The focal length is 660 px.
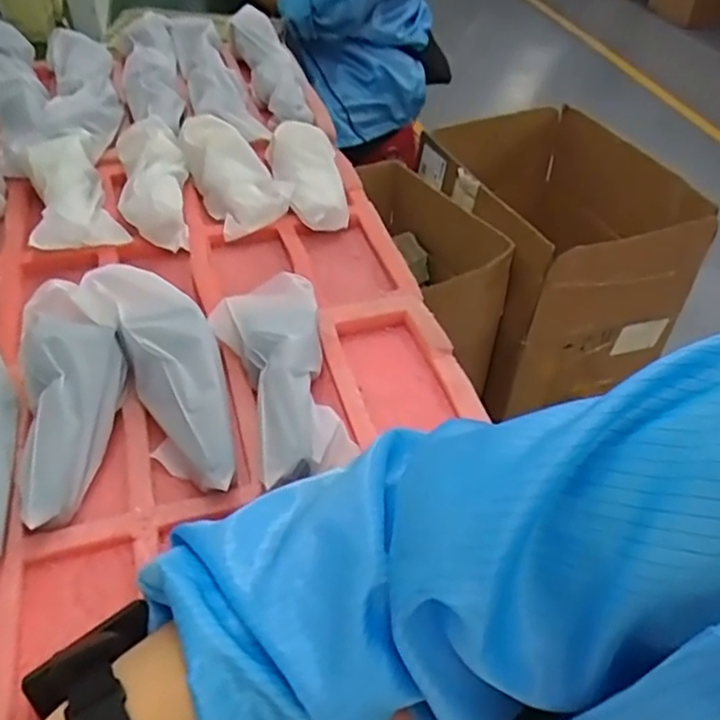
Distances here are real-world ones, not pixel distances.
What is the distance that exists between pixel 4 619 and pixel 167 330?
0.21 metres

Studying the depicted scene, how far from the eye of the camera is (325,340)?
556mm

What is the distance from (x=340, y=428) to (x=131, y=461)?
0.492 ft

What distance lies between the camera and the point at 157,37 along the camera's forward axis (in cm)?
87.8

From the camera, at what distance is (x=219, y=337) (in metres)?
0.54

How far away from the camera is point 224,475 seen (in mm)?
434

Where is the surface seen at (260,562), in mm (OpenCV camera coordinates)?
(-49, 100, 326)

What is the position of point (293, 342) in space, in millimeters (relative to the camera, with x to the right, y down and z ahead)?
(-49, -13, 490)

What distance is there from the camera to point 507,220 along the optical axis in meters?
1.12

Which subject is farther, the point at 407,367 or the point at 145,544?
the point at 407,367

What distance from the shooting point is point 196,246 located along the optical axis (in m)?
0.65

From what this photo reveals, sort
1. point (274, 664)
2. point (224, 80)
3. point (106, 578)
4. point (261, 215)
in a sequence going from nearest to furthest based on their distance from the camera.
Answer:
point (274, 664) → point (106, 578) → point (261, 215) → point (224, 80)

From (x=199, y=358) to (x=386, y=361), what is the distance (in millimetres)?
158

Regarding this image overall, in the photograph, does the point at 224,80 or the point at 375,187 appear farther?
the point at 375,187

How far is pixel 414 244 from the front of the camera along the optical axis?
130.6 cm

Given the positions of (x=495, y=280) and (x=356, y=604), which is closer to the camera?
(x=356, y=604)

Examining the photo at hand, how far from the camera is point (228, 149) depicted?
714mm

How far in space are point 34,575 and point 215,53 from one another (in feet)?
2.35

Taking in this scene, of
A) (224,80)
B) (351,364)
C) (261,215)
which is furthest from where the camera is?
(224,80)

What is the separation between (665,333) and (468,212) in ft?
1.62

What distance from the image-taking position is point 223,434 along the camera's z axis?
0.45m

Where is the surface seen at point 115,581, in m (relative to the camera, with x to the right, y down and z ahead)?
(-0.154, 0.140, 0.417)

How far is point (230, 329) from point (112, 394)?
0.347ft
